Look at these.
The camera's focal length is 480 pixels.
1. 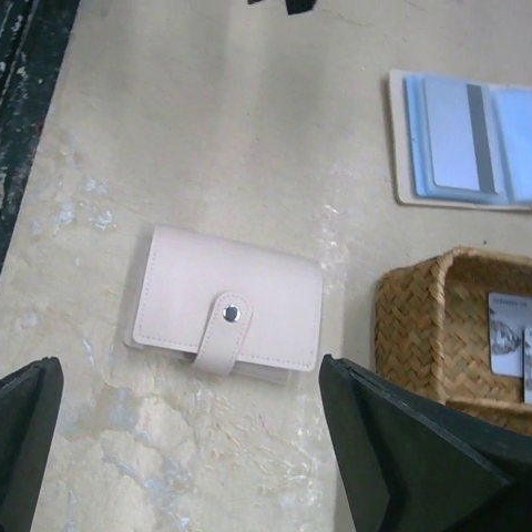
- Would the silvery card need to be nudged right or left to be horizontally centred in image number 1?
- left
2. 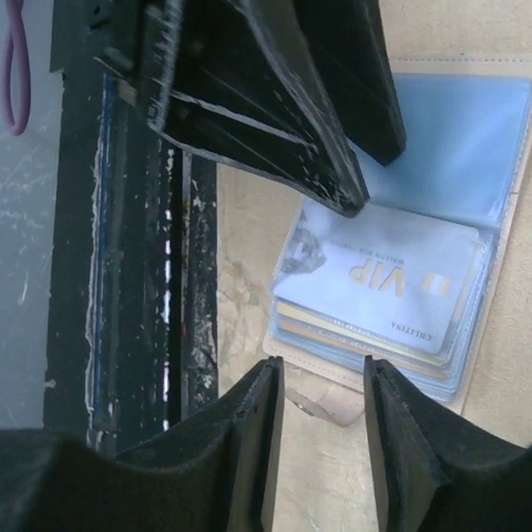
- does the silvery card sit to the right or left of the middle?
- right
